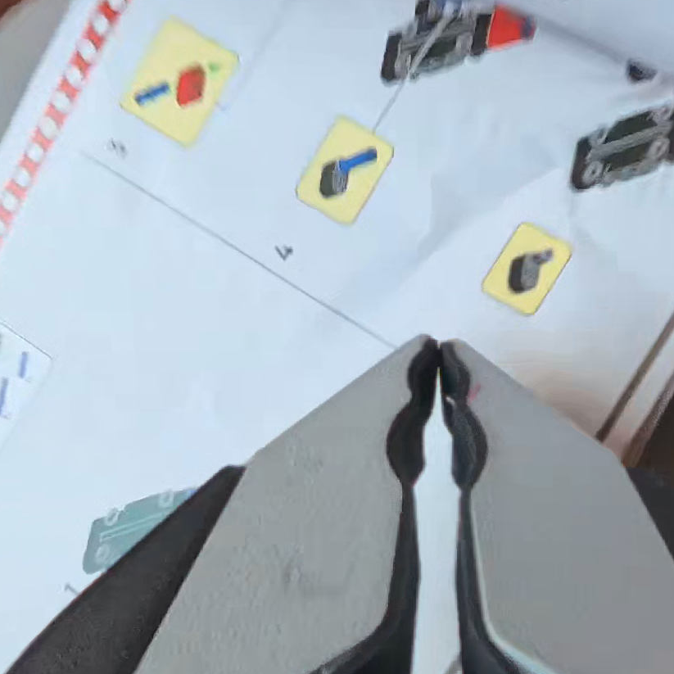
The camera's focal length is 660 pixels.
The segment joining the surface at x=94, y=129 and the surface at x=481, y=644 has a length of seven inches.
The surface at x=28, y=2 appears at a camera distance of eleven inches.
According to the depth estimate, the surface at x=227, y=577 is three inches from the camera.
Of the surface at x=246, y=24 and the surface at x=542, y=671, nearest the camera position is the surface at x=542, y=671.
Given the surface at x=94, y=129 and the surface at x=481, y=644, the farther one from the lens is the surface at x=94, y=129.
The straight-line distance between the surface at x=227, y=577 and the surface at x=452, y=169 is five inches.
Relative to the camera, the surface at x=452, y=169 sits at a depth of seven inches.
